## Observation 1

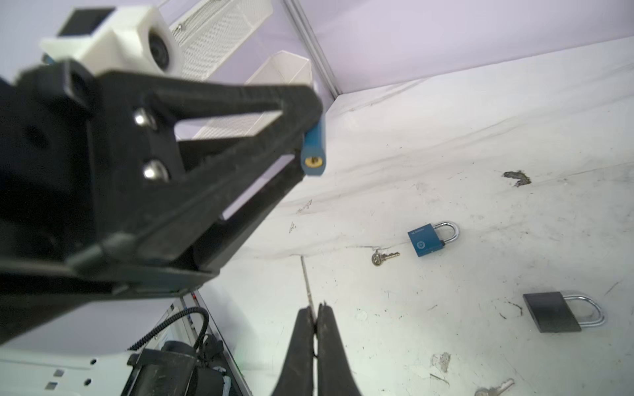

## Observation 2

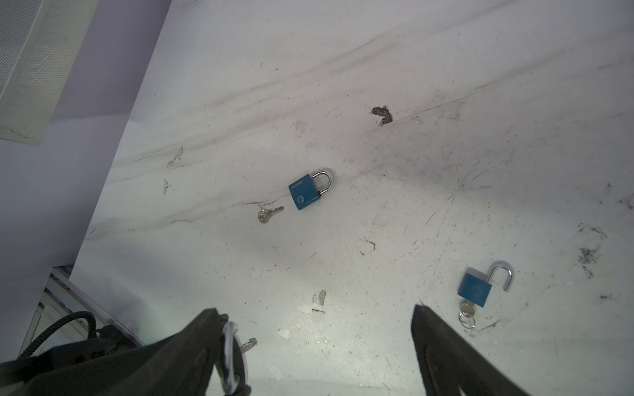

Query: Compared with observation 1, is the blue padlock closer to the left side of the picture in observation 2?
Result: yes
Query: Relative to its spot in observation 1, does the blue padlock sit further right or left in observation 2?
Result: left
